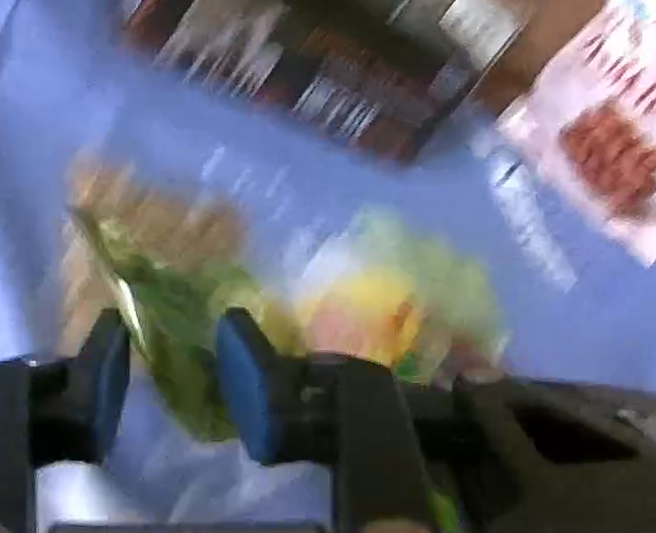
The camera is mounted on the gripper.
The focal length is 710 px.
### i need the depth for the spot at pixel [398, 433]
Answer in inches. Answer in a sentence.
It's roughly 3.4 inches from the lens.

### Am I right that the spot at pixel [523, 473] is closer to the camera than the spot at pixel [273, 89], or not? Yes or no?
yes

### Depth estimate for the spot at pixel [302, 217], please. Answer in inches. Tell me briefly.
Looks like 12.9 inches.

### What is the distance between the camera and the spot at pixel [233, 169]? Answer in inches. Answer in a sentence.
Its depth is about 12.4 inches.

